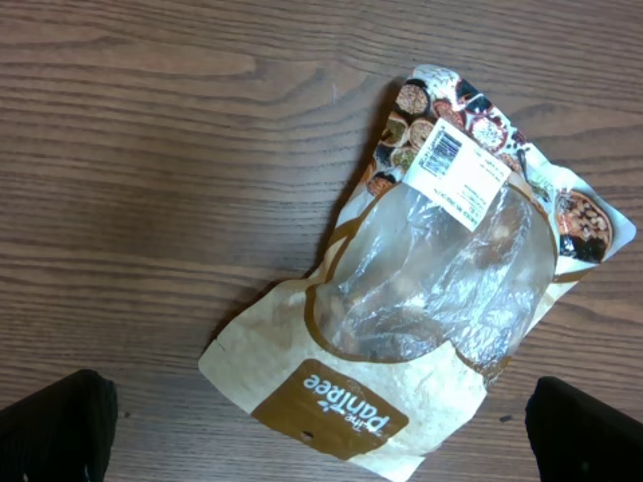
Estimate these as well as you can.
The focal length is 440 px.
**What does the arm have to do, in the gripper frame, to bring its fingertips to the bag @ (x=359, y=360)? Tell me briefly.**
Shift 2.2cm to the right, 7.9cm down and 10.2cm forward.

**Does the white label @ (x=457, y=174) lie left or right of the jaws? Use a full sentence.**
Relative to my fingers, the white label @ (x=457, y=174) is on my right.

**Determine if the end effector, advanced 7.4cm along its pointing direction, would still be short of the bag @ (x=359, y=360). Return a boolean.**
true

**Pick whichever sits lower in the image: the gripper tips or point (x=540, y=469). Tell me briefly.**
In the image, point (x=540, y=469) appears lower than the gripper tips.

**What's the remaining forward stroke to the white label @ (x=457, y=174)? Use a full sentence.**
Projected onto the approach axis, the distance from the fingertips to the white label @ (x=457, y=174) comes to 13.9cm.

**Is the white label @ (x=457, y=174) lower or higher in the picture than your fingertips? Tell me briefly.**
In the picture, the white label @ (x=457, y=174) appears higher than the fingertips.

